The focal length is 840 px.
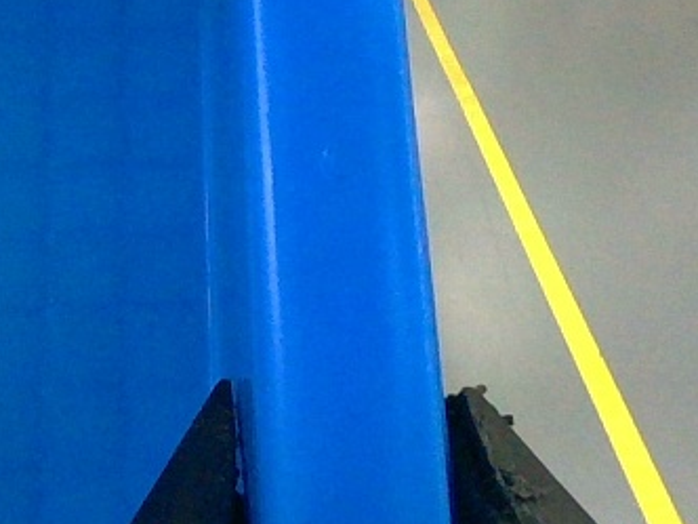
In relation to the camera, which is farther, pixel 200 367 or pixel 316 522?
pixel 200 367

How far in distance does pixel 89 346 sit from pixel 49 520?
0.045m

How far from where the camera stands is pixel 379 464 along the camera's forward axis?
7.5 centimetres

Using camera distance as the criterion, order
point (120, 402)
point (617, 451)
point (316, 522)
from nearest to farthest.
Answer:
point (316, 522)
point (120, 402)
point (617, 451)

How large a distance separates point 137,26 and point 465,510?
19.4cm

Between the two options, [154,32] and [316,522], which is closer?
[316,522]

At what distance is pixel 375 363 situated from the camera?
0.076 meters

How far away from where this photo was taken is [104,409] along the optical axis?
21.6cm

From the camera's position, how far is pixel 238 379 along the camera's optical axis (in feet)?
0.285

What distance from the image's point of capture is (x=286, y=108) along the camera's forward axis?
0.079 metres

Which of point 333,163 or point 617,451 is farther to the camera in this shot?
point 617,451

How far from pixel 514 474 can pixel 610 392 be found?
5.063 ft

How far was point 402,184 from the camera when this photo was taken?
79mm

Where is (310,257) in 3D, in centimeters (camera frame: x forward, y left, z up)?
(7.7, 0.4, 0.0)

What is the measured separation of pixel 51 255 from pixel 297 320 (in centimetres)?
15.8

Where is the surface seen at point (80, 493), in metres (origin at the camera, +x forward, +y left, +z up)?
(0.213, 0.068, -0.059)

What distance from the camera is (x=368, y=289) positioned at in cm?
7.7

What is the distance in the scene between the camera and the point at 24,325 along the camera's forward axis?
0.690 feet

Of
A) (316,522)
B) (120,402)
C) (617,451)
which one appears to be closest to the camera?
(316,522)

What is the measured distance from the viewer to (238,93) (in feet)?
0.277

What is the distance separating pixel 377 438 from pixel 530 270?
173.1 cm

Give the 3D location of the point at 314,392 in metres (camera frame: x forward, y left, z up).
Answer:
(0.075, 0.003, -0.011)
